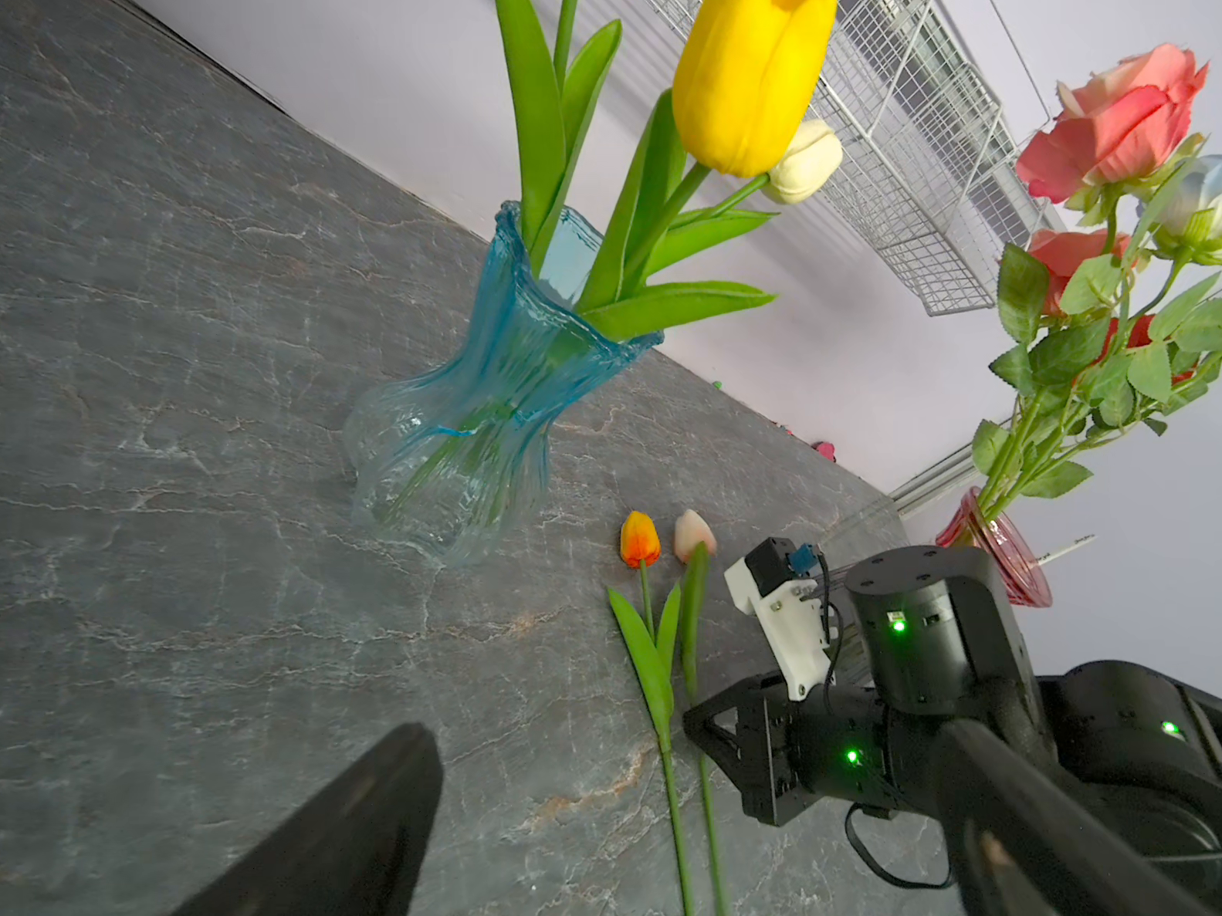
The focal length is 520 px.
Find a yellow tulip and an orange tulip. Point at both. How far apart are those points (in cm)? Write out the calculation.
Yellow tulip: pixel (750, 65), depth ≈ 12.1 cm
Orange tulip: pixel (637, 534), depth ≈ 42.0 cm
Offset across the image ≈ 15.3 cm
Depth offset = 42.0 − 12.1 = 29.9 cm
Total distance = √(offset across the image² + depth offset²) = √(15.3² + 29.9²) = 33.6 cm
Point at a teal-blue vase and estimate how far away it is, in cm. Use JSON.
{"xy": [441, 434], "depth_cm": 26.4}
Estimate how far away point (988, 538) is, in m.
0.390
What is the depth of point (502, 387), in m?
0.249
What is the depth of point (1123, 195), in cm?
28.7
